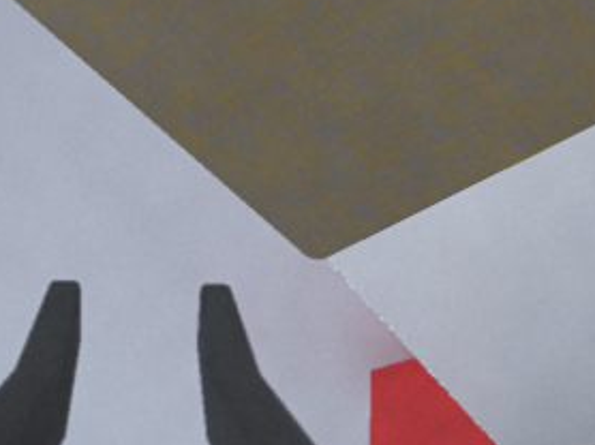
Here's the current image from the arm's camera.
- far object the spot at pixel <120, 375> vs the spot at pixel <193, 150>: the spot at pixel <120, 375>
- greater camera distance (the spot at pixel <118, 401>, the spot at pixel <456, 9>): the spot at pixel <118, 401>
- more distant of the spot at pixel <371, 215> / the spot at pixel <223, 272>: the spot at pixel <223, 272>
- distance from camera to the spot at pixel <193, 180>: 5 feet
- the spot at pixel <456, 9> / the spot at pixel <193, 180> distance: 3 feet
